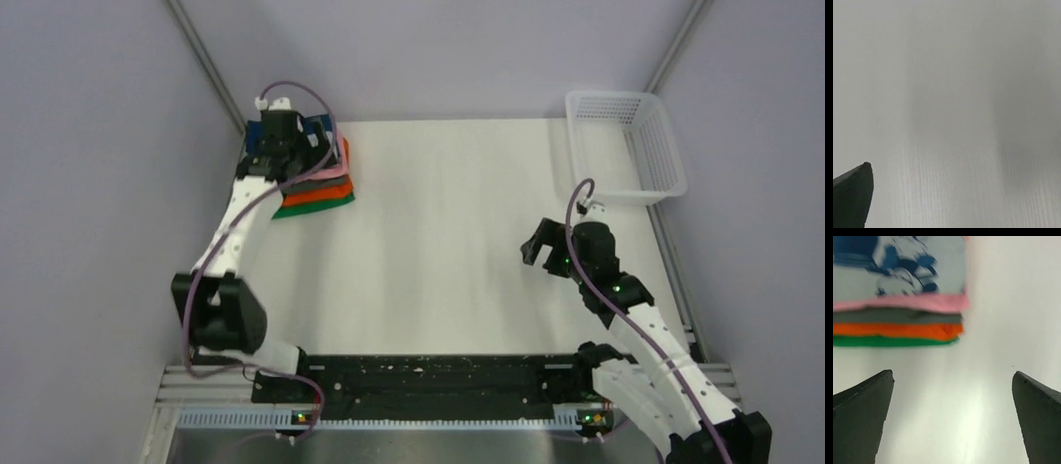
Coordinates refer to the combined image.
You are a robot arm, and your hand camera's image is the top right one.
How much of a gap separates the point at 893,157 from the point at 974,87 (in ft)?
0.336

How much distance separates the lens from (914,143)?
296mm

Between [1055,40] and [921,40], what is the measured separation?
0.122m

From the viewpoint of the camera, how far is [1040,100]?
248 millimetres

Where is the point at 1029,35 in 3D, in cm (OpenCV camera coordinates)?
(6.8, -6.4, 25.5)

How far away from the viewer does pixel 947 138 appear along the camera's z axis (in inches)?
11.07

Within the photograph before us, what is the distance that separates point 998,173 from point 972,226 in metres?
0.053

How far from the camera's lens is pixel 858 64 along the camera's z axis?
33.0 cm

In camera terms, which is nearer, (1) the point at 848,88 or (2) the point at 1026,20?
(2) the point at 1026,20

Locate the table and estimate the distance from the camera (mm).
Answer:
(994, 59), 267 mm

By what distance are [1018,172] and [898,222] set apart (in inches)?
4.93

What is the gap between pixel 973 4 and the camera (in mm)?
279

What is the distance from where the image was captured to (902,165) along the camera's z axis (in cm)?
30.0

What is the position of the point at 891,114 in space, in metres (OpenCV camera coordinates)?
(-0.052, 0.000, 0.309)

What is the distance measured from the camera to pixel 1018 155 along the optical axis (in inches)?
9.94

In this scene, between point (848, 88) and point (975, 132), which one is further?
point (848, 88)

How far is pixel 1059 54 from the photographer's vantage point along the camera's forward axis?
243 millimetres

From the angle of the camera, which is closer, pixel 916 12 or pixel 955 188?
pixel 955 188
